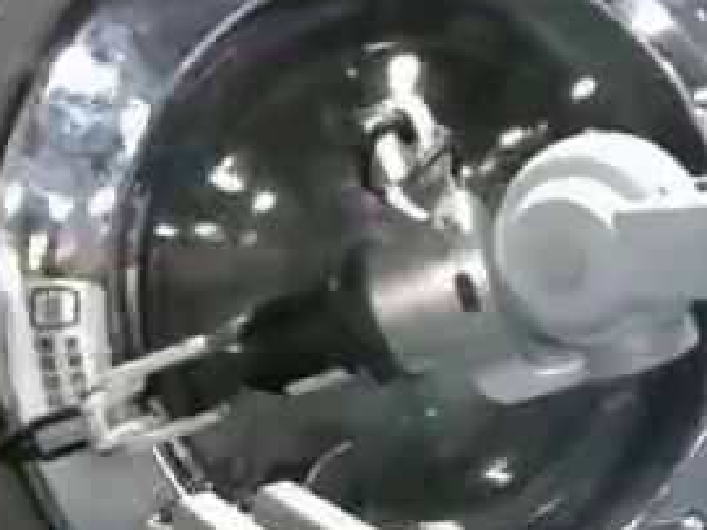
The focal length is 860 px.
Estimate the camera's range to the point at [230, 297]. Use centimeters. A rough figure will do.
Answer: 58
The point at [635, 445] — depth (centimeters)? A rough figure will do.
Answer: 58
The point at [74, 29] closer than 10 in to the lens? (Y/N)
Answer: N
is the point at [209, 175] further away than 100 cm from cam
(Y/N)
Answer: N
